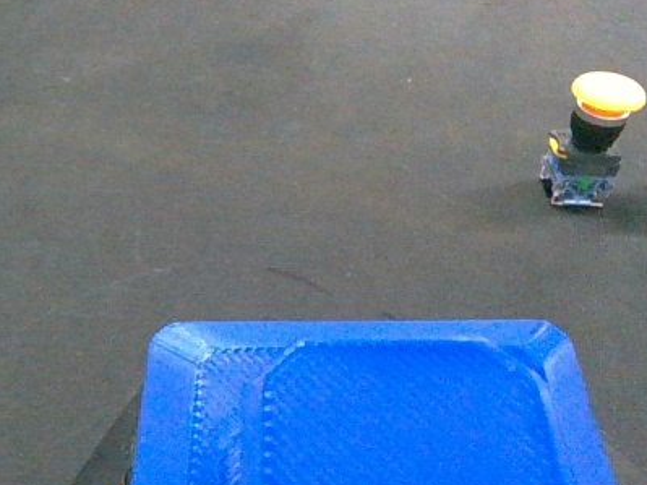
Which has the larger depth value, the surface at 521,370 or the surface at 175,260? the surface at 175,260
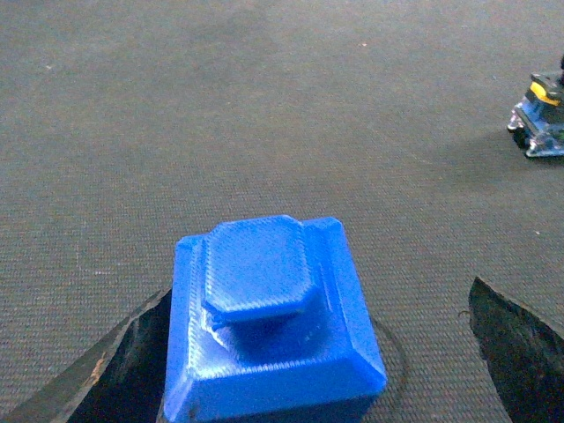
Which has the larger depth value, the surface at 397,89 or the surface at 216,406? the surface at 397,89
